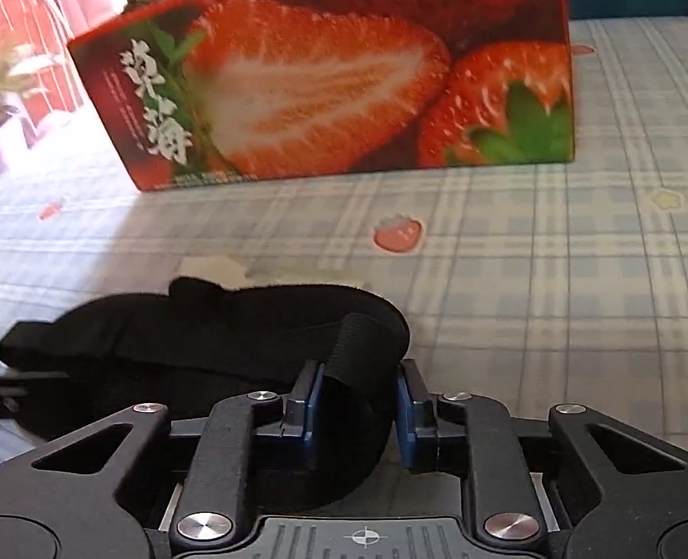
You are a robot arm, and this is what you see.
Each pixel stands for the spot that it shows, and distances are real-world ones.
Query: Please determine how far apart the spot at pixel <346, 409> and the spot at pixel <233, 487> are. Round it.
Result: 6 cm
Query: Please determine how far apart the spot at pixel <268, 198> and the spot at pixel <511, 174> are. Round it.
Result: 14 cm
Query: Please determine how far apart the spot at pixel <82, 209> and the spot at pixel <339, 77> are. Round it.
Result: 25 cm
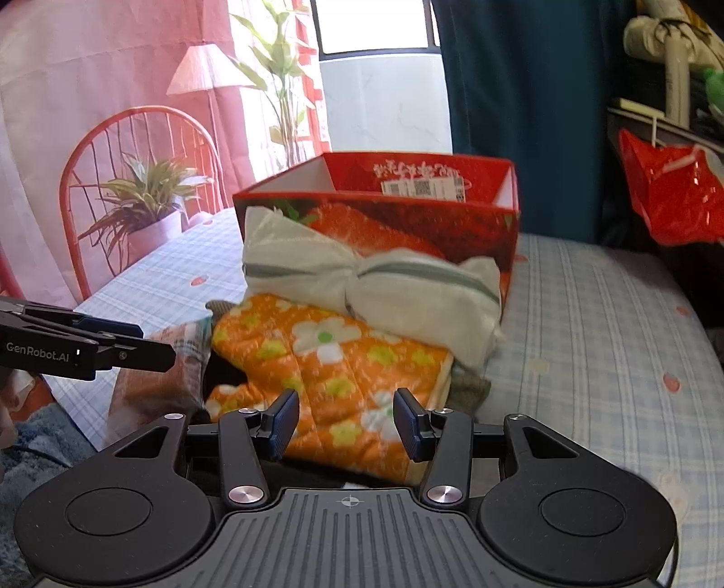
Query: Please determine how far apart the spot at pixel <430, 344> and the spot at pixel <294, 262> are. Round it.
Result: 14 cm
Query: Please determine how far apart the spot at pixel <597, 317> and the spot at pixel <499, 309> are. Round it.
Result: 20 cm
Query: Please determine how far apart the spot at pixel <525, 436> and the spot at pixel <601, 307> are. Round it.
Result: 36 cm
